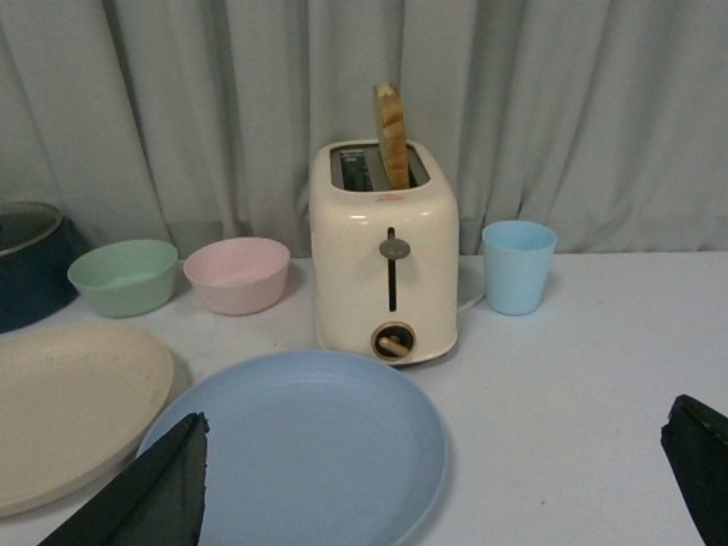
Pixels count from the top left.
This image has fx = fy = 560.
Input: Please give distance of point (x=555, y=366) from the blue plate at (x=304, y=460).
Output: Approximately 25.3 cm.
Input: How far does the beige plate at (x=30, y=409) sit from point (x=328, y=399)?
Output: Approximately 25.8 cm.
Input: Can you tell if point (x=328, y=399) is closer to the camera than point (x=692, y=50)? Yes or no?
Output: Yes.
